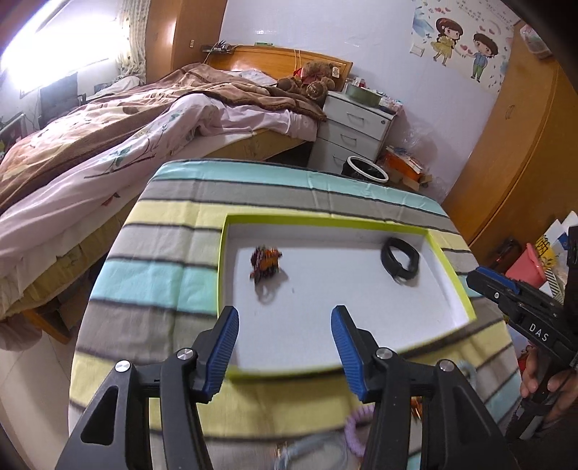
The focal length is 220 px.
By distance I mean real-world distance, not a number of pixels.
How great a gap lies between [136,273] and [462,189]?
163.2 centimetres

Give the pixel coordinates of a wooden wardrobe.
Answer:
[513,145]

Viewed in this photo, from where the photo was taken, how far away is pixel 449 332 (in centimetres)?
16.9

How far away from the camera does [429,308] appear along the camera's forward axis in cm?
22.4

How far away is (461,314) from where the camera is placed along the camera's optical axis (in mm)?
209

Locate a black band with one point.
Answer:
(400, 261)

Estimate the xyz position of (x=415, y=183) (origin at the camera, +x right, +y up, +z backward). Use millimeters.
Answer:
(869, 468, -1264)

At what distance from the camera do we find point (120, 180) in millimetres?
406

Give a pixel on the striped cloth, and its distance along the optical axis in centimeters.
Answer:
(173, 275), 18.9 centimeters

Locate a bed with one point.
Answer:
(152,119)

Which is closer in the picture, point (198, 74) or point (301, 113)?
point (301, 113)

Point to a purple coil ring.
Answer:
(356, 432)

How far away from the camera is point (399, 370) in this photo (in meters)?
0.063

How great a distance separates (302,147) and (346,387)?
1.434 metres

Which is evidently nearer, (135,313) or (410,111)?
(135,313)

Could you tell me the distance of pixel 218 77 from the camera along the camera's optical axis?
4.078 ft

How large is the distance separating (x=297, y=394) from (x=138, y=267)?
7.23 inches

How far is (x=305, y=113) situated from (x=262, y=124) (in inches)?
14.03

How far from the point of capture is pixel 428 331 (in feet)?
0.666

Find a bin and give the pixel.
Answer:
(365,172)

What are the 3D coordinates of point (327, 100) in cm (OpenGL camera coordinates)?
(23.2, 86.6, -103.4)

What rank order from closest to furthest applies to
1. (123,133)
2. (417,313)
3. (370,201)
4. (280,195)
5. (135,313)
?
(135,313)
(417,313)
(280,195)
(370,201)
(123,133)

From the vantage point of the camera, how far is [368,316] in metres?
0.204
